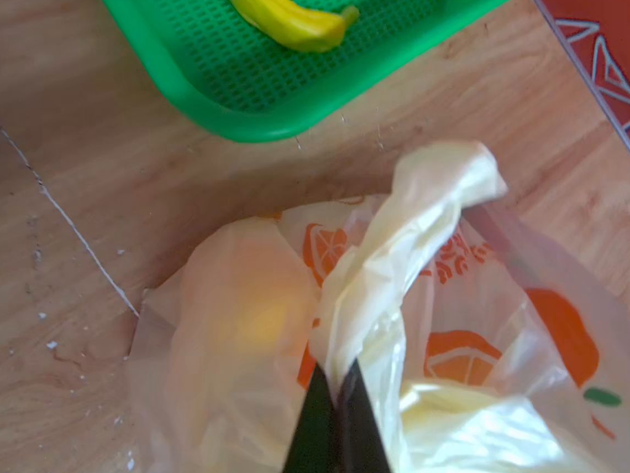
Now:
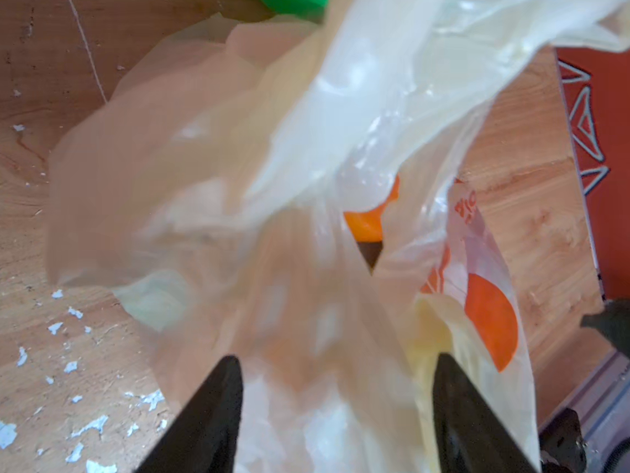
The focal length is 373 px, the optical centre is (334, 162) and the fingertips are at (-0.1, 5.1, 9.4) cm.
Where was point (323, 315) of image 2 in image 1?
out of view
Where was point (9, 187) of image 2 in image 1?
[58, 400]
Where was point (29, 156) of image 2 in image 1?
[66, 366]
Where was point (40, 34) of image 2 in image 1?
[47, 255]
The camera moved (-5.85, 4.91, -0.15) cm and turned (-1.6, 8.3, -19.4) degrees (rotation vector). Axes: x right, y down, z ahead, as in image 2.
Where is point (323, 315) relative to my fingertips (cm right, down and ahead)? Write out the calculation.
Match in image 1: out of view, so can't triangulate
Depth: about 12.1 cm
Right of the camera: about -0.4 cm
Down from the camera: about 4.6 cm
From the fingertips = (right, down, depth) - fingertips = (-0.4, 4.6, 12.1) - (-0.1, 5.1, 9.4) = (-0.3, -0.5, 2.7) cm
If I closed now, would that point be between the fingertips? no
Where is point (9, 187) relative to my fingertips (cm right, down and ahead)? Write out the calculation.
Match in image 1: (58, 400)
Lens distortion: small
Without the rotation = (58, 400) rotated by (1.6, -8.3, 19.4) degrees = (-105, 292)
Shift in x = -105 - 9 = -114 px
Pixels from centre = -105 - 334 = -439 px
Depth = (focal length * move right - pixels from centre * move ahead) / shift = (373 * (-5.85) - (-439) * (-0.15)) / (-114) = (-2182.05 - 65.85) / (-114) = -2247.9 / (-114) = 19.7 cm
Right of the camera: about -17.3 cm
Down from the camera: about 1.2 cm
From the fingertips = (right, down, depth) - fingertips = (-17.3, 1.2, 19.7) - (-0.1, 5.1, 9.4) = (-17.2, -3.9, 10.3) cm
If I closed now, would that point be between the fingertips? no
